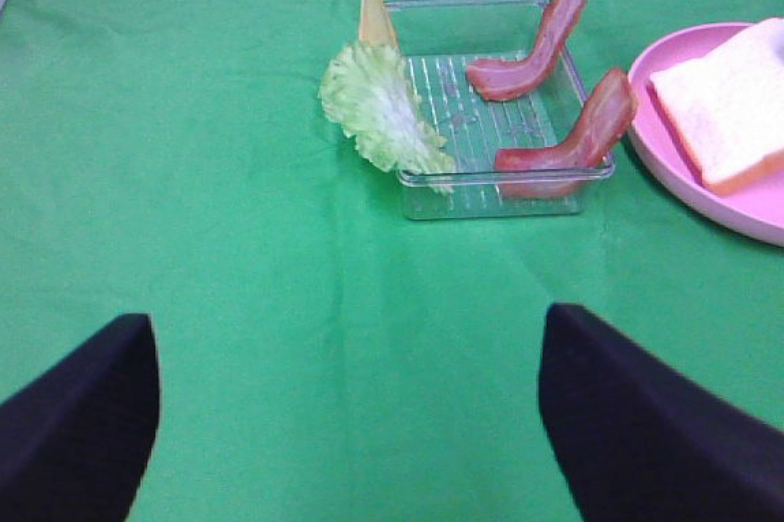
**On which side of the bacon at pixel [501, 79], right or left as the camera sees it, should a brace go so it doesn't tip when the gripper pushes it sideways?**
right

**Which direction, right or left, would you tug the plate at pixel [751, 211] to get it nearer the middle of the image?**
left

**Is nudging the bacon to the right in the camera frame the way to close the gap between it and the gripper?**
no

